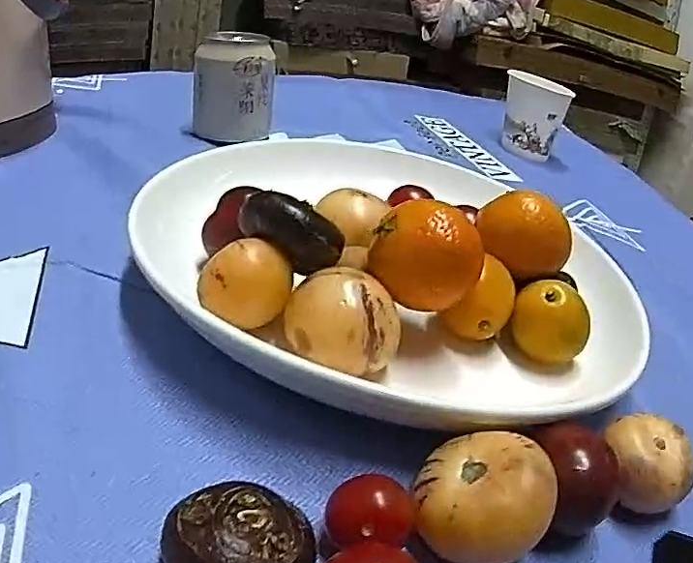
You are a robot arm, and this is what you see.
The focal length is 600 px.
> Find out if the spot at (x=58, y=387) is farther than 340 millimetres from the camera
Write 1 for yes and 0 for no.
0
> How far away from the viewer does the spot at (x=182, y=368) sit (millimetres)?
231 millimetres
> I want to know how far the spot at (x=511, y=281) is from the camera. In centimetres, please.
26.1 centimetres
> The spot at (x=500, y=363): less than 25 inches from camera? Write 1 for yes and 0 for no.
1
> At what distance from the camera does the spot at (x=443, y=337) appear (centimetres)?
26.8 centimetres
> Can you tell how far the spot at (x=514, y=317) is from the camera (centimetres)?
26.2 centimetres
